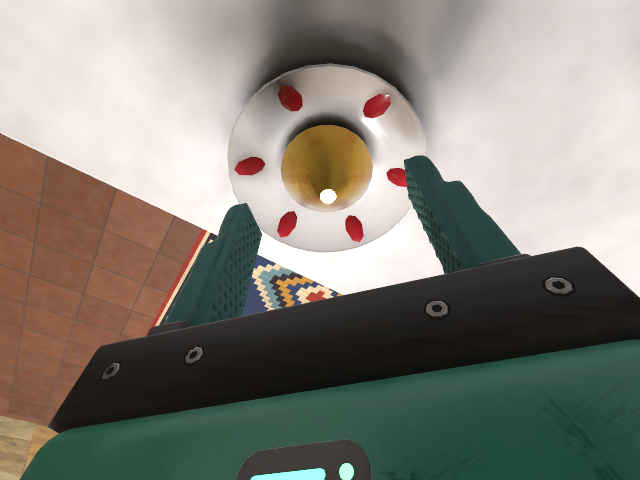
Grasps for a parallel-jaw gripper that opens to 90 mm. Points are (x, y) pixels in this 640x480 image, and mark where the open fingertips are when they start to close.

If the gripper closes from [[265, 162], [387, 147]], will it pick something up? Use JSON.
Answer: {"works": true}

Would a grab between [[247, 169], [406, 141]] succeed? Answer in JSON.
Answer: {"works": false, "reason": "blocked"}

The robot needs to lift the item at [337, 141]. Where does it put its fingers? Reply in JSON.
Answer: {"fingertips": [[267, 148], [380, 190]]}

